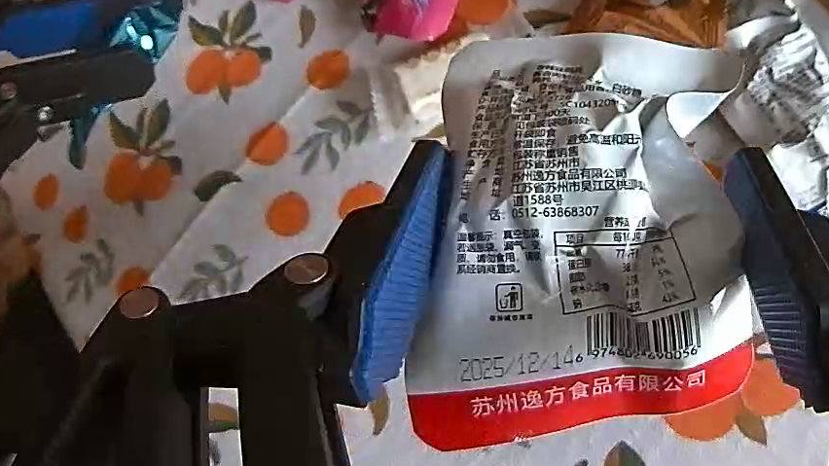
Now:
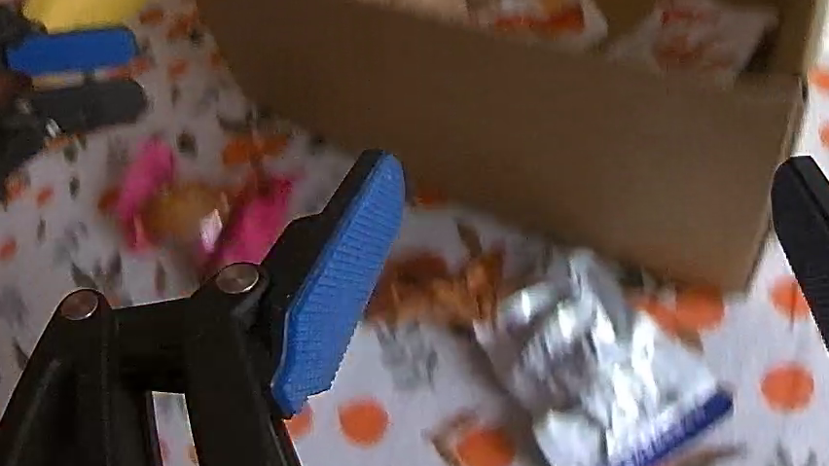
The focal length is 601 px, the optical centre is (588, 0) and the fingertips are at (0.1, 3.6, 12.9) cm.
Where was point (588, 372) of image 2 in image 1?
[815, 99]
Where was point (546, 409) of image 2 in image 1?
[769, 138]
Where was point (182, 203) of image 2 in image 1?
out of view
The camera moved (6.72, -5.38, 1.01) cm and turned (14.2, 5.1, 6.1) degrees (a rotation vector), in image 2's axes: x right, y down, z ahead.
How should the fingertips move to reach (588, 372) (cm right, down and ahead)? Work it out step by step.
Same point in image 1: (815, 99)
Lens distortion: too large to triangulate
Estimated depth ≈ 17.9 cm
Right of the camera ≈ 0.0 cm
Down from the camera ≈ 12.9 cm
From the fingertips = (right, down, depth) - fingertips = (0.0, 12.9, 17.9) - (0.1, 3.6, 12.9) = (-0.1, 9.3, 5.0) cm
If I closed now, would that point be between the fingertips? no
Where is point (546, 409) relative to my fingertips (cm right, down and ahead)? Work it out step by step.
Same point in image 1: (769, 138)
Lens distortion: too large to triangulate
Estimated depth ≈ 17.3 cm
Right of the camera ≈ -1.5 cm
Down from the camera ≈ 14.2 cm
From the fingertips = (right, down, depth) - fingertips = (-1.5, 14.2, 17.3) - (0.1, 3.6, 12.9) = (-1.6, 10.6, 4.4) cm
If I closed now, would that point be between the fingertips? no
